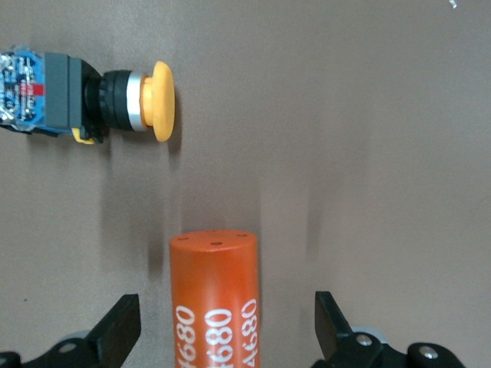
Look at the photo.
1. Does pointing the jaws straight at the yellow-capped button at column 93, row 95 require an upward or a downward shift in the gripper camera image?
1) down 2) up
2
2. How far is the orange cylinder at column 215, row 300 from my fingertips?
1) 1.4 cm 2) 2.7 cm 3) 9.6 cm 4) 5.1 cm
2
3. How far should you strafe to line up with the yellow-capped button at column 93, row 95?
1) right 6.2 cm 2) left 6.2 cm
2
